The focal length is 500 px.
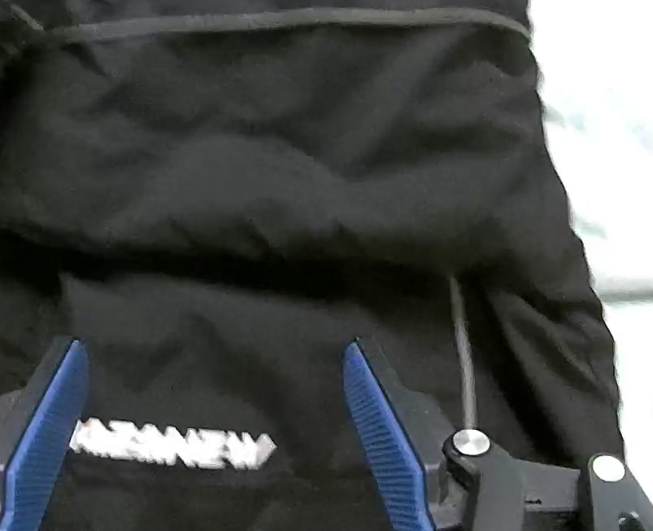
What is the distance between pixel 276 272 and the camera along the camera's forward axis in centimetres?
18.9

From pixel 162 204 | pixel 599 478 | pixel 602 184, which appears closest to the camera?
pixel 599 478

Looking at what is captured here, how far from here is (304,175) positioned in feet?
0.594

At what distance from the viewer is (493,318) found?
19.4cm

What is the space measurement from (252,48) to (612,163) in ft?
0.650

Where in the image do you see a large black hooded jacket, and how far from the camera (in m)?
(263, 66), 0.185 m

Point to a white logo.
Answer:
(172, 449)

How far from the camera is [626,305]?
0.248 metres

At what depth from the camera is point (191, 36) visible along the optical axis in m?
0.180

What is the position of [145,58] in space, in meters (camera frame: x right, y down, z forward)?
(-0.070, -0.082, 0.178)

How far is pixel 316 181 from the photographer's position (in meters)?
0.181

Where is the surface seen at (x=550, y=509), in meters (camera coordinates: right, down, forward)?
(0.041, 0.042, 0.075)

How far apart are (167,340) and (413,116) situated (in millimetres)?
125

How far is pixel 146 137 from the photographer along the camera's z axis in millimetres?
181

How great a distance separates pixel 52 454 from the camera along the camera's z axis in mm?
82

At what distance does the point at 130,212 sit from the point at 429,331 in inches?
4.85

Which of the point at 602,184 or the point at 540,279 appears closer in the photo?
the point at 540,279

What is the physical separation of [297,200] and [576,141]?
6.58 inches

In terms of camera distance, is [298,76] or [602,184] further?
[602,184]
